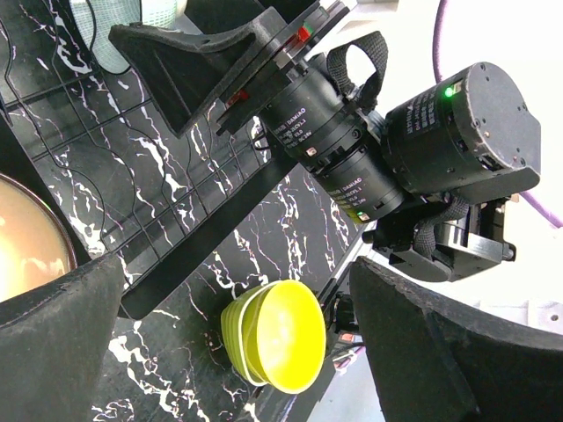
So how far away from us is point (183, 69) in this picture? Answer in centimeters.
Estimated at 21.7 centimeters.
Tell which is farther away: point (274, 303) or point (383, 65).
point (274, 303)
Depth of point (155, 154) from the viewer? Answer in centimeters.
The depth is 35.4 centimeters.
